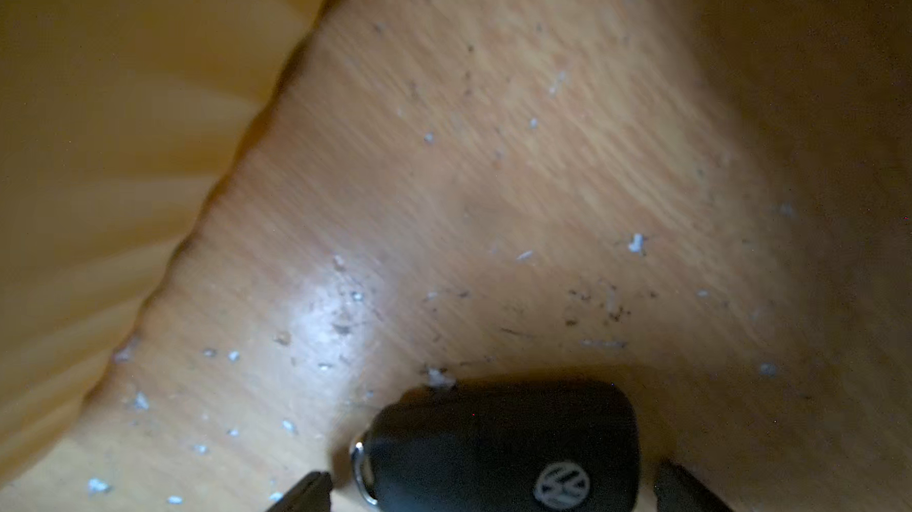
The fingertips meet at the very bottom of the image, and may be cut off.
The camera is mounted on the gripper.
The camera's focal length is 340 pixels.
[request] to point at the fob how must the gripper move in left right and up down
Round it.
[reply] 0 inches to the right, then 1 inch up
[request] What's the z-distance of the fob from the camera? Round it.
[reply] Roughly 3 inches
